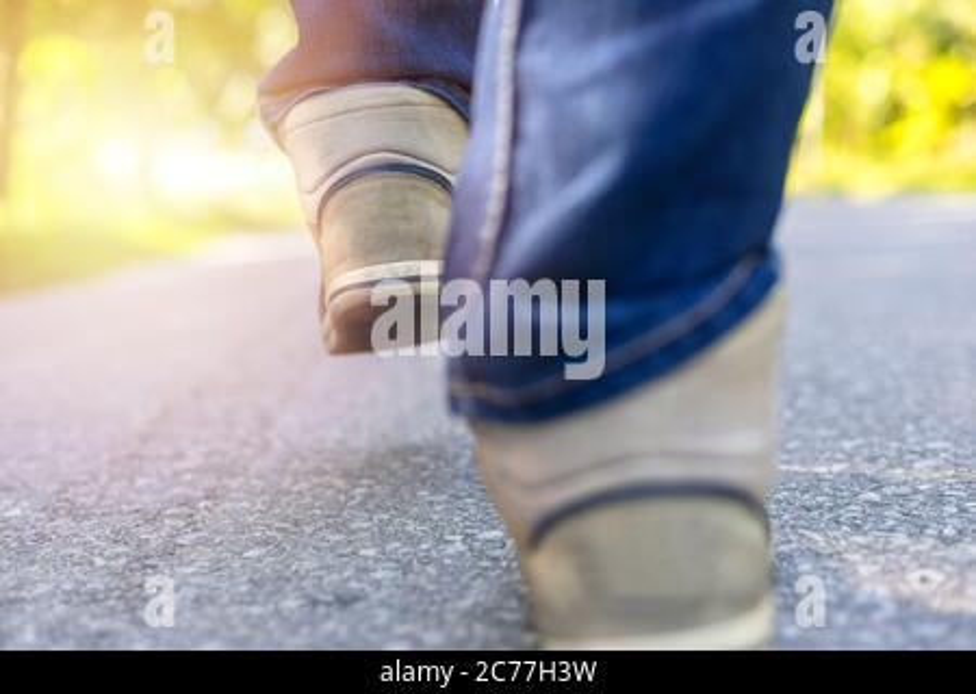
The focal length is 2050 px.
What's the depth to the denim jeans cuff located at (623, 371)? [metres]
The depth is 0.667 metres.
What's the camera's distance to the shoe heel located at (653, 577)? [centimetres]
Approximately 67.2 centimetres.
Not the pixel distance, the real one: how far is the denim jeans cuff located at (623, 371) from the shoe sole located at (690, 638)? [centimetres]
Just about 9.1 centimetres.
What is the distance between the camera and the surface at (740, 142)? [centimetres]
That's 66.8 centimetres.
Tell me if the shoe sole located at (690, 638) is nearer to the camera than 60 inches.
Yes.
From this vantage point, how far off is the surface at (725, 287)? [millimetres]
Its depth is about 668 millimetres.
